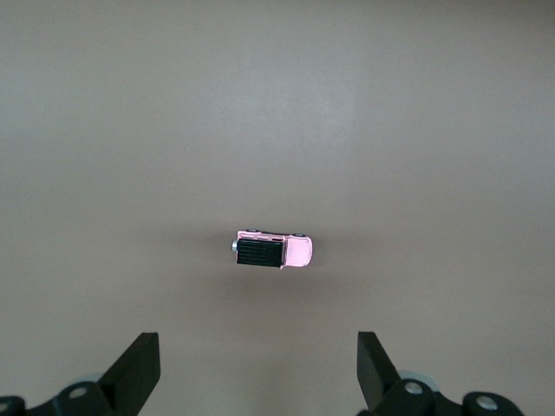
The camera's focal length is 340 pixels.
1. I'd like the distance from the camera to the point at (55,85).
54.5 cm
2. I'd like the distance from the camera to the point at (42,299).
59.9 cm
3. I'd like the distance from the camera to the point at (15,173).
56.7 cm
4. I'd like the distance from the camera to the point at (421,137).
55.1 cm
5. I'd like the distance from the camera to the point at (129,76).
54.2 cm
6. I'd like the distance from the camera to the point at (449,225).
57.2 cm
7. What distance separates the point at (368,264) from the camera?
58.4 cm
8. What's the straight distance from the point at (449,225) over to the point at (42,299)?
73.1 cm
